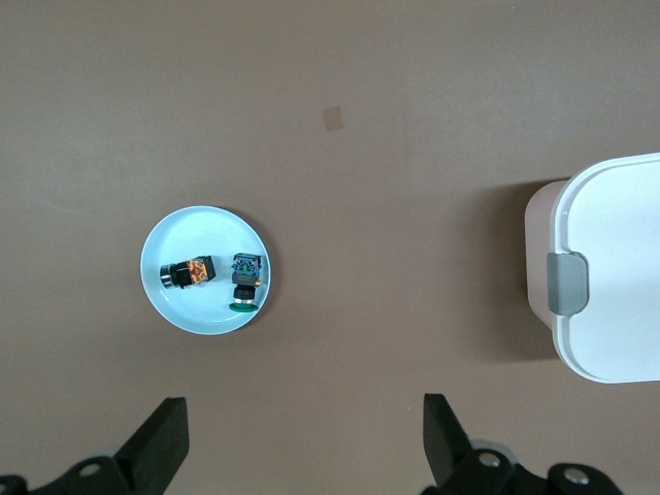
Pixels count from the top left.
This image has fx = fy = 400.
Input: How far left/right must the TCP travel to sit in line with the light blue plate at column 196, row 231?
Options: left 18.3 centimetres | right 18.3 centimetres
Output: left 18.3 centimetres
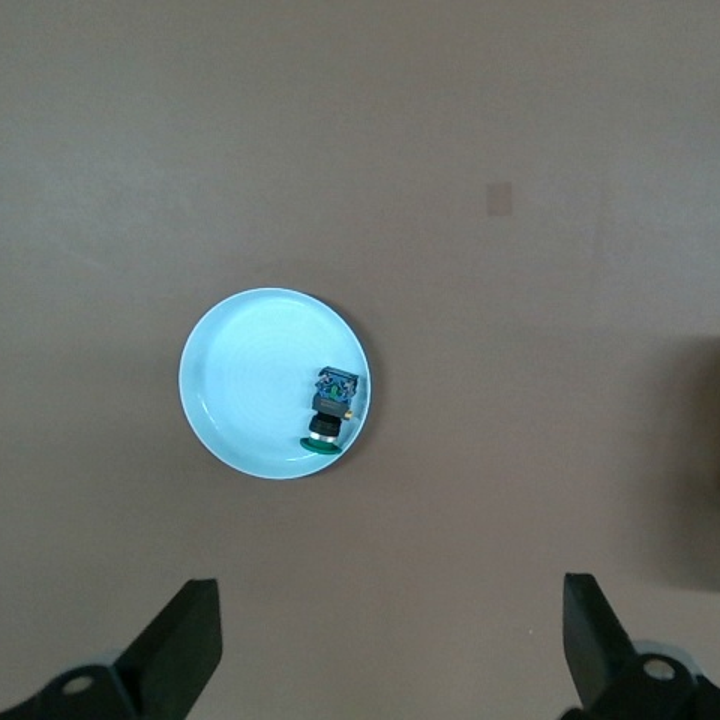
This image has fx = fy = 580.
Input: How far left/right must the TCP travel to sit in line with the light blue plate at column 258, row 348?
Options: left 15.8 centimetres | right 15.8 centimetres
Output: left 15.8 centimetres
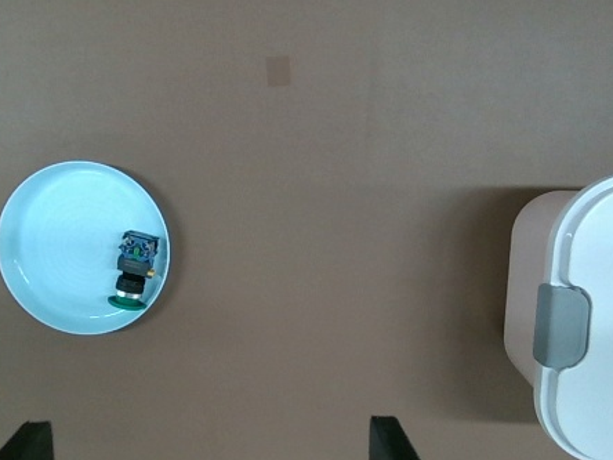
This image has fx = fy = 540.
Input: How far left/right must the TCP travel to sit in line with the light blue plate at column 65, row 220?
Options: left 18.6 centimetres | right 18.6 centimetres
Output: left 18.6 centimetres
